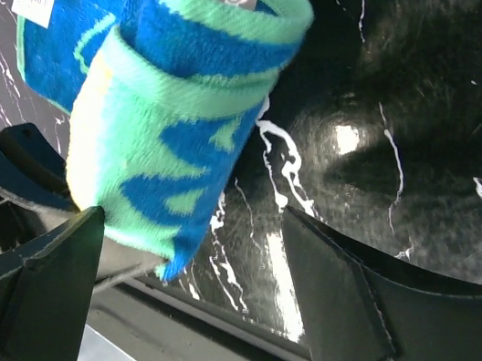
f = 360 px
how far sideways is the towel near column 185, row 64 from the tool tip
I need it in m. Answer in JSON. Use signs: + is right.
Answer: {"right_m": -0.001}
camera to the towel distance pls
I need it in m. Answer in JSON.
Answer: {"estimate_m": 0.100}
